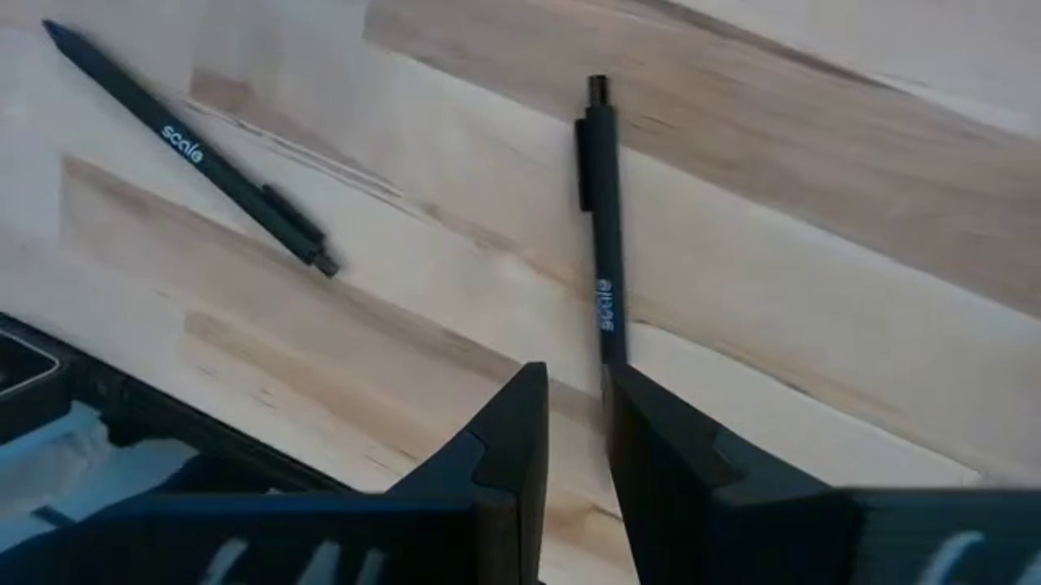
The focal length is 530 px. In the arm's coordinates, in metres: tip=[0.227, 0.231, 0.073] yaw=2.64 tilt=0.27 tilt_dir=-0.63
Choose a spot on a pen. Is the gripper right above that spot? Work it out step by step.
Pen: at (602, 228)
Where the gripper would land: (622, 275)
Offset right in the image ≈ -0.008 m
Offset up in the image ≈ 0.016 m
Image right, in the arm's axes = (cos(yaw), sin(yaw)) = (cos(2.64), sin(2.64)) = (-0.877, 0.481)
Image up, in the arm's axes = (-sin(yaw), cos(yaw)) = (-0.481, -0.877)
Move = offset right × image right + offset up × image up = -0.008 × (-0.877, 0.481) + 0.016 × (-0.481, -0.877) = (-0.001, -0.018) m
New position = tip + move = (0.227, 0.231) + (-0.001, -0.018) = (0.226, 0.213) m
Distance to move = √((-0.001)² + (-0.018)²) = 0.018 m
Lined up (within 0.02 m)? 0.018 < 0.02, so yes
